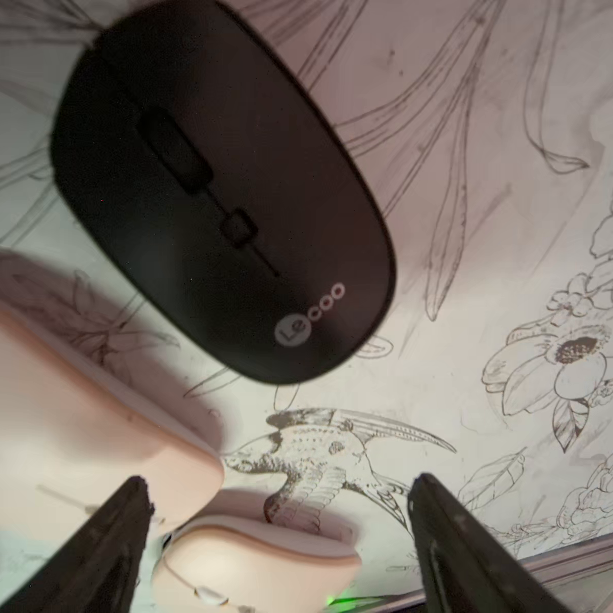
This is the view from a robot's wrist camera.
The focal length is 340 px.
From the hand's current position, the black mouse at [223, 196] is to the left.
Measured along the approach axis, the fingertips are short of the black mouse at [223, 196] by 1.5 cm.
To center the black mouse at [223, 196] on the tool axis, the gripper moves 1.3 cm left and 7.3 cm up.
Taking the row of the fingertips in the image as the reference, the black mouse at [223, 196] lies above it.
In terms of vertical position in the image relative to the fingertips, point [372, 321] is further up.
